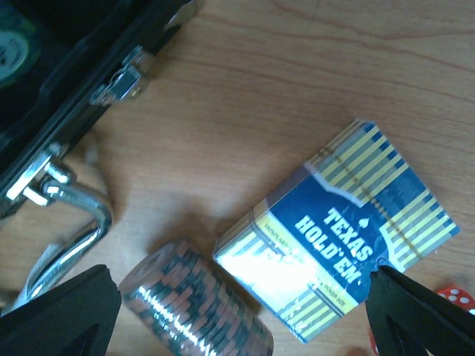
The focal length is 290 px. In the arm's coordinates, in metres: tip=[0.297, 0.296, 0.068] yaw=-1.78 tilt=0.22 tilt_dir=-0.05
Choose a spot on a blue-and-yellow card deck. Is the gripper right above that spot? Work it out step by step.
Blue-and-yellow card deck: pixel (353, 211)
Where the gripper would land: (244, 236)
Error right in the image: about 0.047 m
Error up in the image: about 0.012 m
Image right, in the arm's axes = (cos(yaw), sin(yaw)) = (cos(-1.78), sin(-1.78)) = (-0.208, -0.978)
Image up, in the arm's axes = (-sin(yaw), cos(yaw)) = (0.978, -0.208)
Move = error right * image right + error up * image up = 0.047 * (-0.208, -0.978) + 0.012 * (0.978, -0.208) = (0.002, -0.048) m
Target = tip + move = (0.297, 0.296) + (0.002, -0.048) = (0.299, 0.248) m
Length of the move = sqrt(0.002^2 + (-0.048)^2) = 0.048 m
Lined up (within 0.02 m)? 0.048 >= 0.02, so no
